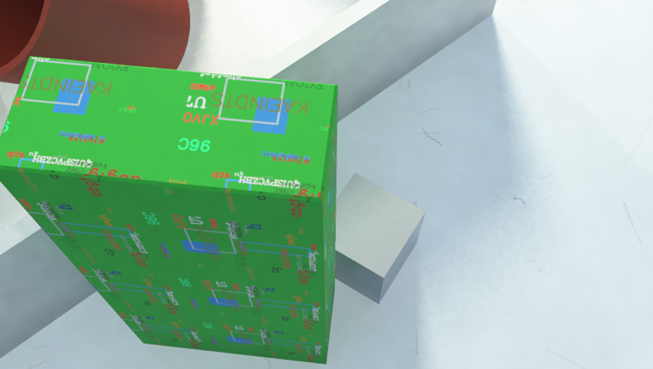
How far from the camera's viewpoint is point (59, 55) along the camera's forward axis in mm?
278

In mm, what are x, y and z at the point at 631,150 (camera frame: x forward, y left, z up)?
(381, -159, 18)

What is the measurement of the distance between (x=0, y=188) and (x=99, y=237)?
0.590 feet

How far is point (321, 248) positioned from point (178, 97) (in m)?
0.06

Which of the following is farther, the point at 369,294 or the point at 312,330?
the point at 369,294

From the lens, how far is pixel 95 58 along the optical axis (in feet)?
0.96

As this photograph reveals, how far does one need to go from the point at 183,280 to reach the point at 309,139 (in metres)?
0.09

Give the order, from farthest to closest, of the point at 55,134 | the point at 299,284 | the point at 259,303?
the point at 259,303 → the point at 299,284 → the point at 55,134

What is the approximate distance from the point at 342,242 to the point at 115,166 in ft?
0.50

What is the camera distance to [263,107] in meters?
0.19

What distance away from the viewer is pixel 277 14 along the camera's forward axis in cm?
41.9

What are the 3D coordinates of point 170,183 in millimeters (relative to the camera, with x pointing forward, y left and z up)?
(180, 39, 0)

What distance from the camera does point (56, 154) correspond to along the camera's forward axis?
0.604ft

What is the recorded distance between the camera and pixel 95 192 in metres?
0.19

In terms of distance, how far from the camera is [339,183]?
373 millimetres

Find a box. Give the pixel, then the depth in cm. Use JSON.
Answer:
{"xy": [185, 198], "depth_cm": 18.6}

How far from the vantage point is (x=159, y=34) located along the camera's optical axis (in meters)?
0.32

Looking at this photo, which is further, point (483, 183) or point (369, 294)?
point (483, 183)
